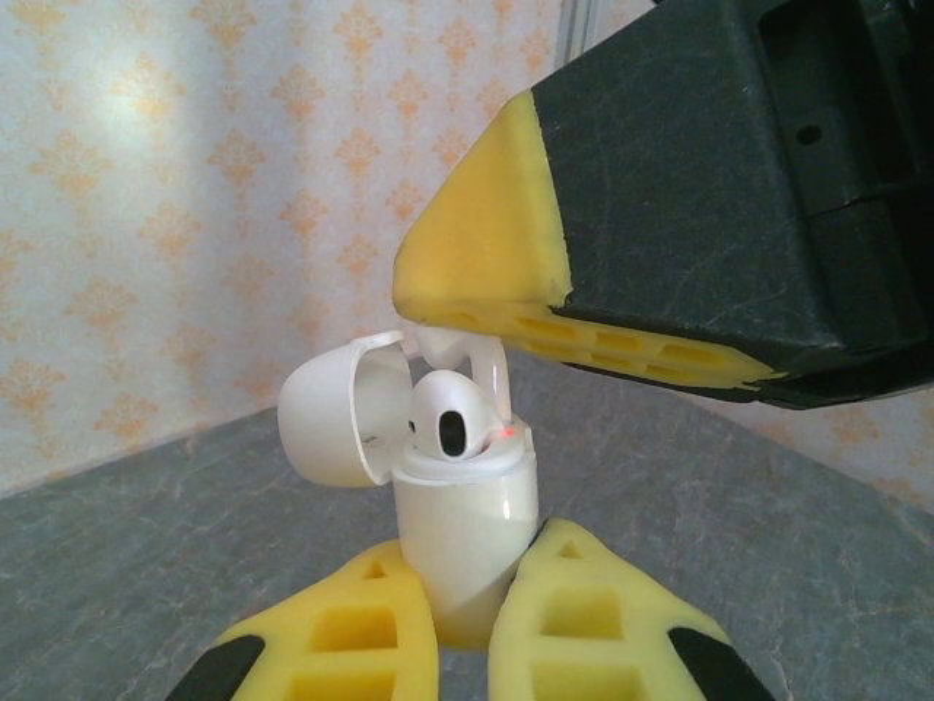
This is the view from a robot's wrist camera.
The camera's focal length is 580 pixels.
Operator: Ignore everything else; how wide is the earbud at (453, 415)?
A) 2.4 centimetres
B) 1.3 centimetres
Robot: B)
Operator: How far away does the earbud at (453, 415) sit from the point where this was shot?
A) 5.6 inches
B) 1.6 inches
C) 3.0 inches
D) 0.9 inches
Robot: C)
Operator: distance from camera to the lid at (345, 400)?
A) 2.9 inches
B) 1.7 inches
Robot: A)
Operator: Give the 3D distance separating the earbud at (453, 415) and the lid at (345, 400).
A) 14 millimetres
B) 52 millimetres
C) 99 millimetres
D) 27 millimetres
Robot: A)
